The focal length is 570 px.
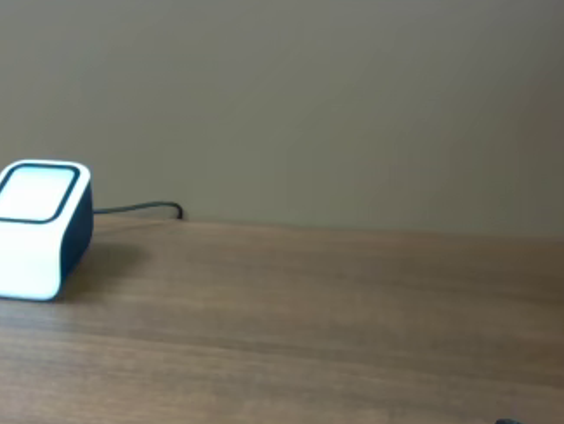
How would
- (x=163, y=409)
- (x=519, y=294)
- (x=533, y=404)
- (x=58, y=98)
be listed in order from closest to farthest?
1. (x=163, y=409)
2. (x=533, y=404)
3. (x=519, y=294)
4. (x=58, y=98)

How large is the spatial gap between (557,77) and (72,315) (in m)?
0.49

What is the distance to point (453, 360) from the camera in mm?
426

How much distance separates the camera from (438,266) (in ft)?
1.85

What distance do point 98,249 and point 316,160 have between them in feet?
0.80

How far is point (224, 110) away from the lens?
0.59 meters

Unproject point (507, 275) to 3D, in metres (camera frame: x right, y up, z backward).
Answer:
(0.211, -0.061, -0.558)

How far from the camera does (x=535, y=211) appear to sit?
2.042 feet

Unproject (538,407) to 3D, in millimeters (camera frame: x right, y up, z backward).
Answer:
(167, -129, -385)

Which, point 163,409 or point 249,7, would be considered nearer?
point 163,409

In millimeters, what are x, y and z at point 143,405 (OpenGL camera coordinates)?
(-91, -127, -354)

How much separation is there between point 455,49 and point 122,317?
1.290ft

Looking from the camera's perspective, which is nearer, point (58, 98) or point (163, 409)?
point (163, 409)

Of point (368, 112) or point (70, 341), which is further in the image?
point (368, 112)

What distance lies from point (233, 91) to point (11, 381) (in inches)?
13.71

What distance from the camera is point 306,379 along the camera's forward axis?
15.47 inches

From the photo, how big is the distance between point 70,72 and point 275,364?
37.3 centimetres

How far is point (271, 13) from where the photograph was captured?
548 millimetres

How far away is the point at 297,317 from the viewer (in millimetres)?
465

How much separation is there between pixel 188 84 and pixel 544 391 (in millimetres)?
412

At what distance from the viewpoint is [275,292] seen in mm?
498

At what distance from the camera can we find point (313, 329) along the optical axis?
45.1 centimetres

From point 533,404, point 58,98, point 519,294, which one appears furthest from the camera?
point 58,98
